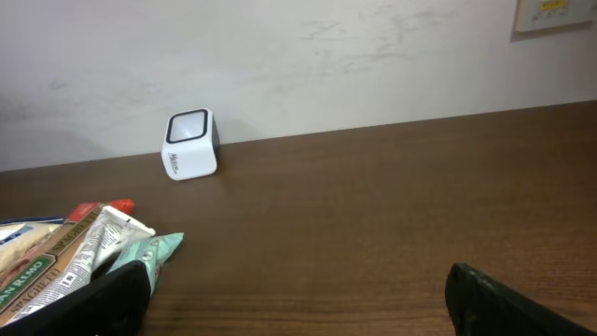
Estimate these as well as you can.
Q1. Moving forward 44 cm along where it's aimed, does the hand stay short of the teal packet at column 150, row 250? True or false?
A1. False.

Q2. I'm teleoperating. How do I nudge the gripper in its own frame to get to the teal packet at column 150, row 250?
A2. Left by 15.7 cm / down by 14.5 cm / forward by 18.4 cm.

